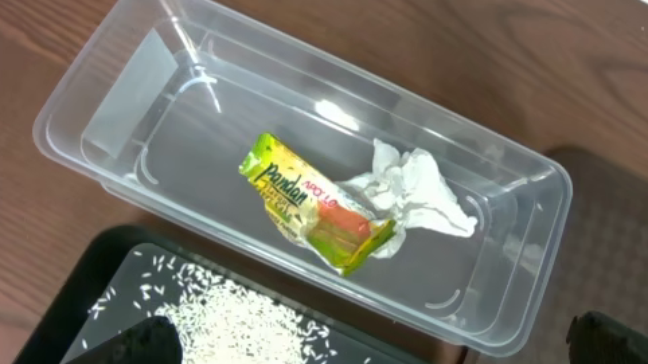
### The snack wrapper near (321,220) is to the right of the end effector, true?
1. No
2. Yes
1. No

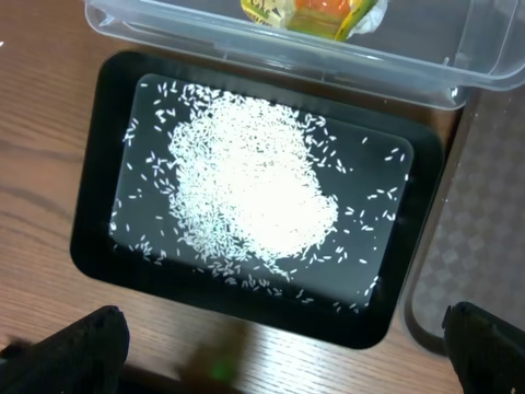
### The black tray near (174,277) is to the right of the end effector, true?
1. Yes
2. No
2. No

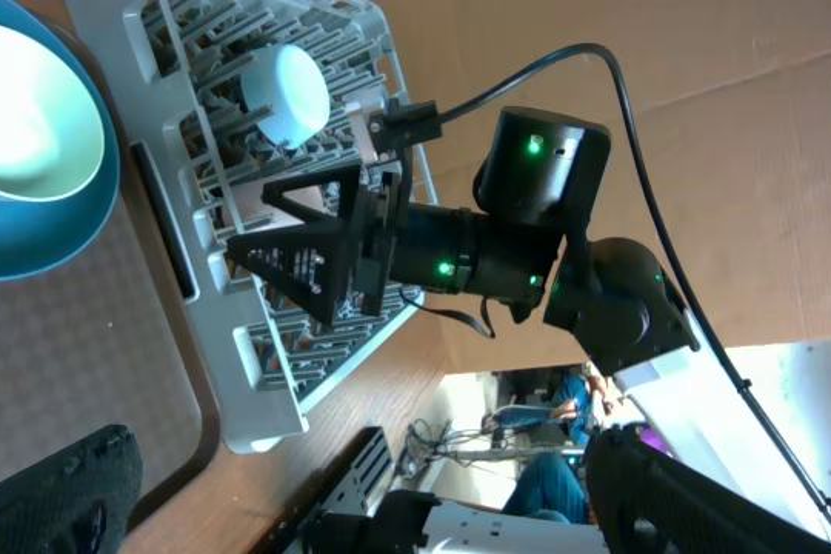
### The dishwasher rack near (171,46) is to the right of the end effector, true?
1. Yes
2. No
2. No

